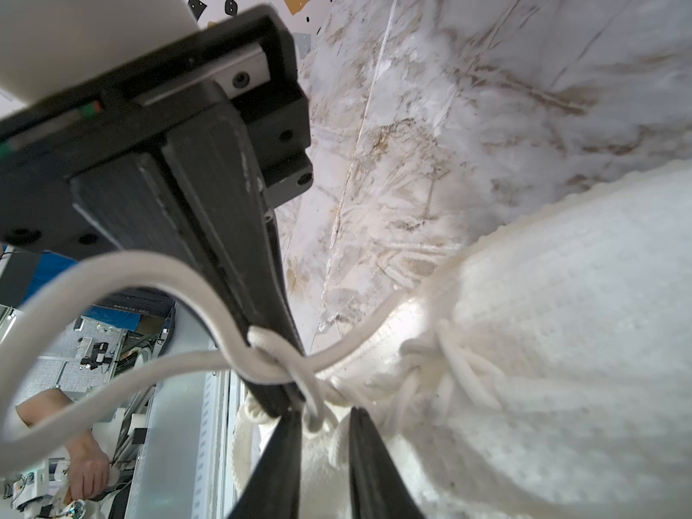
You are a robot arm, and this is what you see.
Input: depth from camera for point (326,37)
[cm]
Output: 41.6
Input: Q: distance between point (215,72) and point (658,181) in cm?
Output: 12.7
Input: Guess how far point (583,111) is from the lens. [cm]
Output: 13.3
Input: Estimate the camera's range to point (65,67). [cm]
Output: 6.6
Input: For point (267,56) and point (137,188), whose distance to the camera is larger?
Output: point (267,56)
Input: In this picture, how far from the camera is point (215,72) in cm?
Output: 8.1
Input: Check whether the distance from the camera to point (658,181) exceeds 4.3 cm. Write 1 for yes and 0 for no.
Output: 1
